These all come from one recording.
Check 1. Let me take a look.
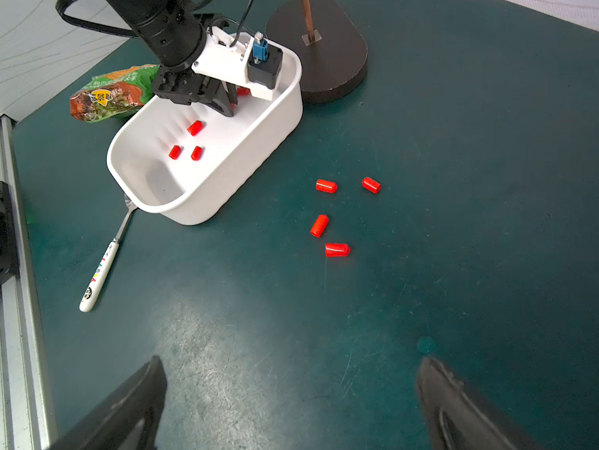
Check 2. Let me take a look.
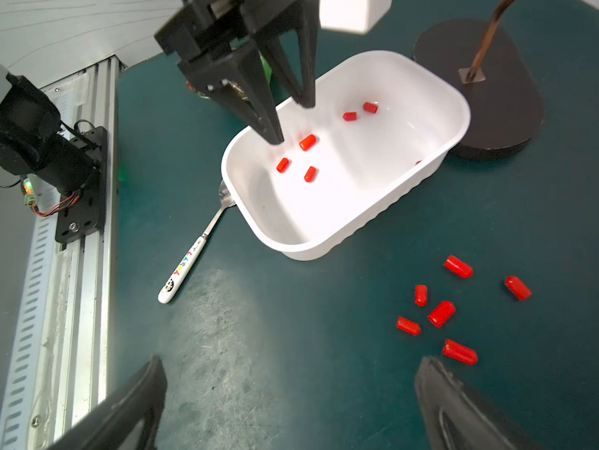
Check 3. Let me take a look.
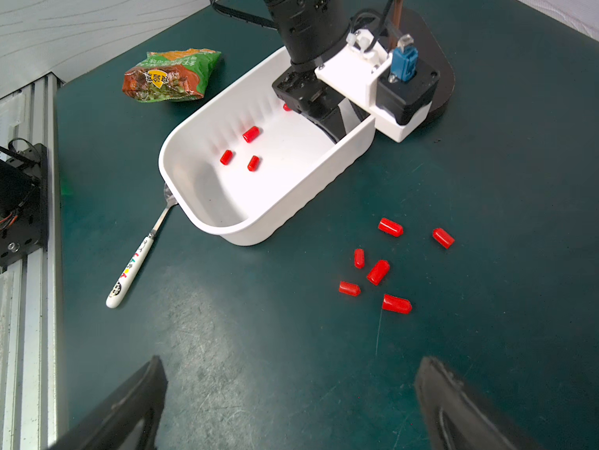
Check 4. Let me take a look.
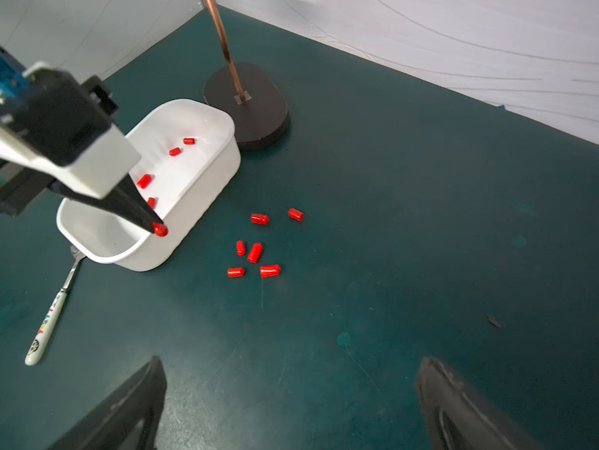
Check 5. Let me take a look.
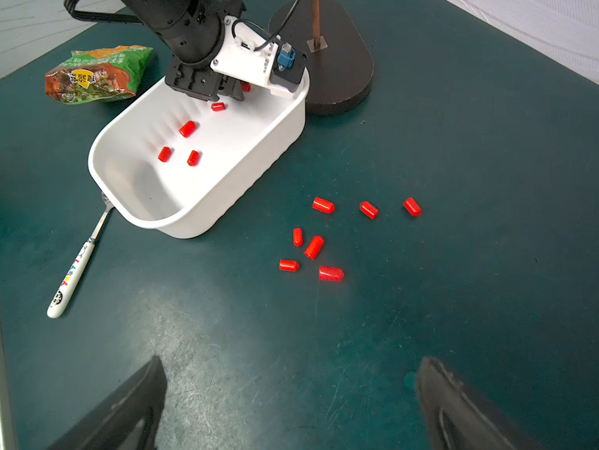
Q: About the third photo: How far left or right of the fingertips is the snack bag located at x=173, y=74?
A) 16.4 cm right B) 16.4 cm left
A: B
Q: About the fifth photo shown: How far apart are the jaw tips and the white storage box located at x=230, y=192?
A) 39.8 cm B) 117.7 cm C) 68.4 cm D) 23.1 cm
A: D
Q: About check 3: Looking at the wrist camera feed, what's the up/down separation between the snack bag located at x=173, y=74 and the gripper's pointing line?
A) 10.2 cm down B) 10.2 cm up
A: B
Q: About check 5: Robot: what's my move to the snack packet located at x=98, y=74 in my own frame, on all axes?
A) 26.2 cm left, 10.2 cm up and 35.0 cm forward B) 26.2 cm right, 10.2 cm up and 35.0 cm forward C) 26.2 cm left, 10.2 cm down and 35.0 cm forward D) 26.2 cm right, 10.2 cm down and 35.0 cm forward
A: A
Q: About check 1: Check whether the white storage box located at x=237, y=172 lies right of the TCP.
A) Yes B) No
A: B
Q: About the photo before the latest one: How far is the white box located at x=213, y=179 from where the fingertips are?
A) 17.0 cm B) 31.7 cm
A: B
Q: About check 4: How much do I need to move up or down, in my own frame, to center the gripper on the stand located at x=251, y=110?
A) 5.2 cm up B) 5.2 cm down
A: A
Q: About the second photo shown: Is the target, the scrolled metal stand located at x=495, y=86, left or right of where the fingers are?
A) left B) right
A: B
